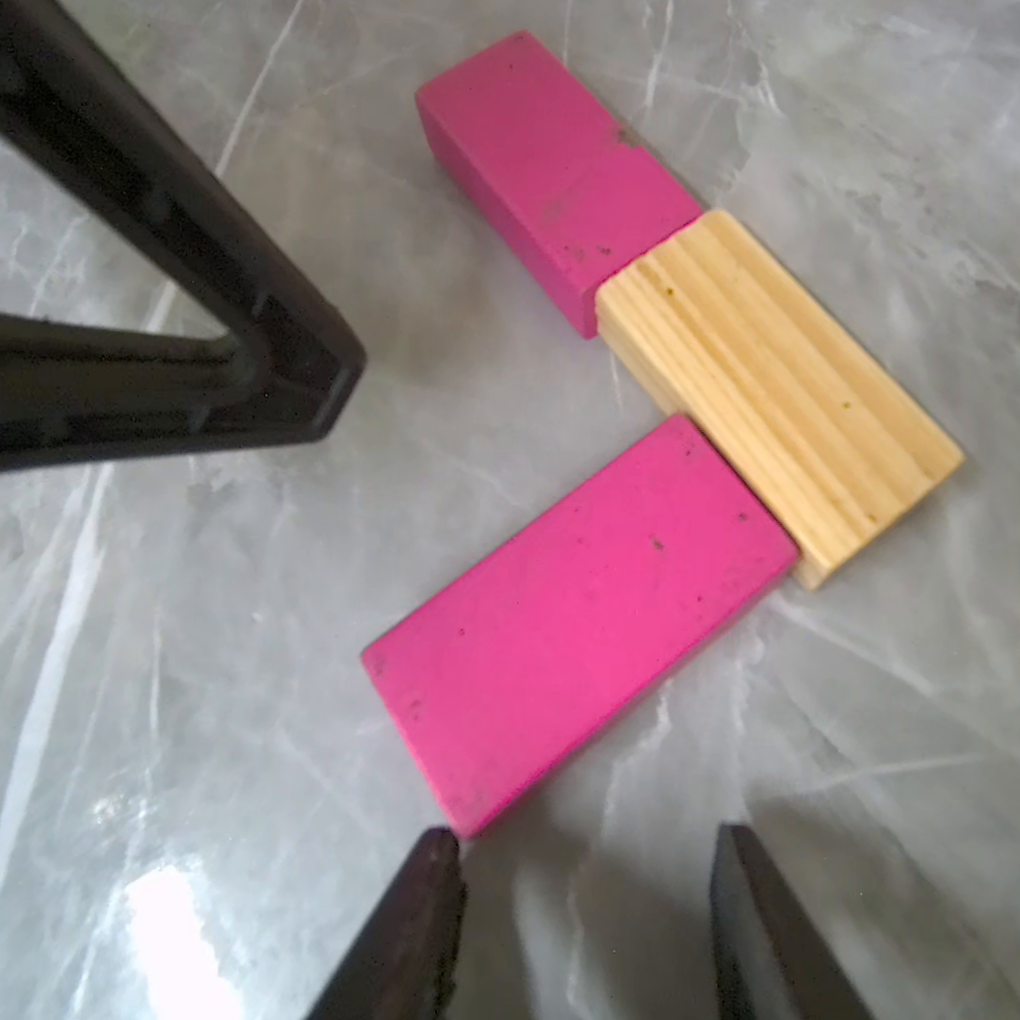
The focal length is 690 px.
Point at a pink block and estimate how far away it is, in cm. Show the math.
Location: (515, 664)
Edges: (410, 749), (738, 478)
Size in the image = sqrt((738 - 410)^2 + (749 - 478)^2) = 425 px
Real size ≈ 5.9 cm
Depth = focal length * real size / size in the image = 690 * 5.9 / 425 = 9.6 cm
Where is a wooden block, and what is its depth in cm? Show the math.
Location: (732, 345)
Edges: (656, 247), (889, 526)
Size in the image = sqrt((889 - 656)^2 + (526 - 247)^2) = 363 px
Real size ≈ 5.9 cm
Depth = focal length * real size / size in the image = 690 * 5.9 / 363 = 11.2 cm
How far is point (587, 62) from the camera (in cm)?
16.2
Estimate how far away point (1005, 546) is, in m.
0.11
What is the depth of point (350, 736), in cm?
10.9
